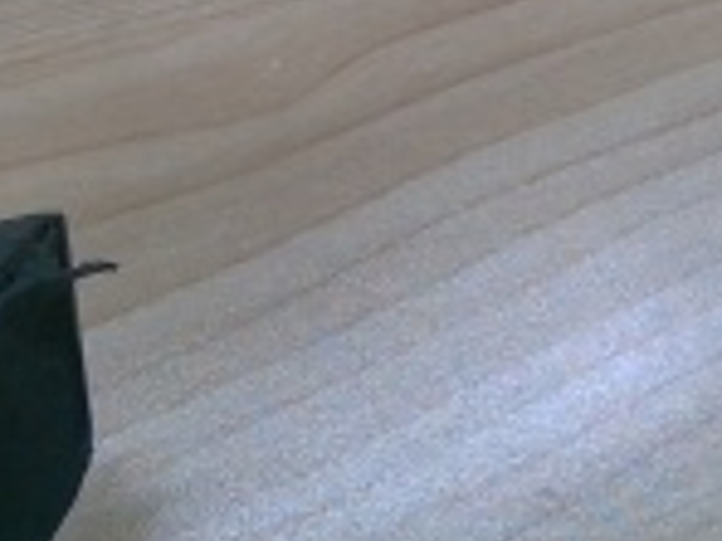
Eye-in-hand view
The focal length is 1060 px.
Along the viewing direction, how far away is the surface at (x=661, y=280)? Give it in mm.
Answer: 141mm
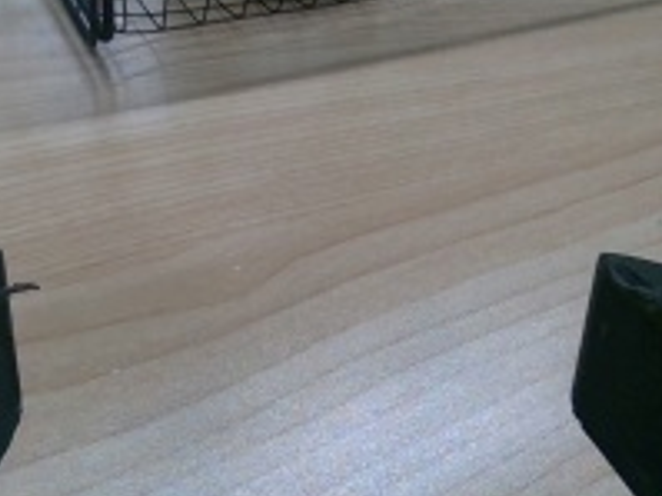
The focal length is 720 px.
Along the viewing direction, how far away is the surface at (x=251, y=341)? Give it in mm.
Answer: 160mm
